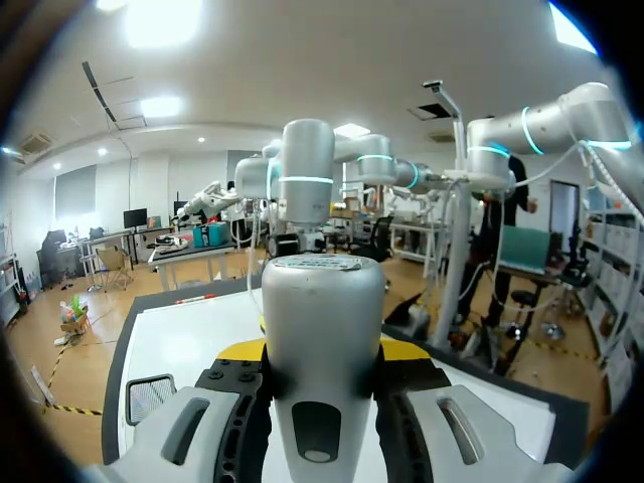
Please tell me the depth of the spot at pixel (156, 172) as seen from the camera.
3.31m
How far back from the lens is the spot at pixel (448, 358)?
0.35m
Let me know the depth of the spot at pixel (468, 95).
1.76m
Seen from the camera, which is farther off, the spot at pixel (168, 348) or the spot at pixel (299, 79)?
The spot at pixel (299, 79)
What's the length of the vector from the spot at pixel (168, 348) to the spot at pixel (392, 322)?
1.14m
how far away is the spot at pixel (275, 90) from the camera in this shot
2.22m
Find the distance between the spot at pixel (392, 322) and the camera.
1.18m
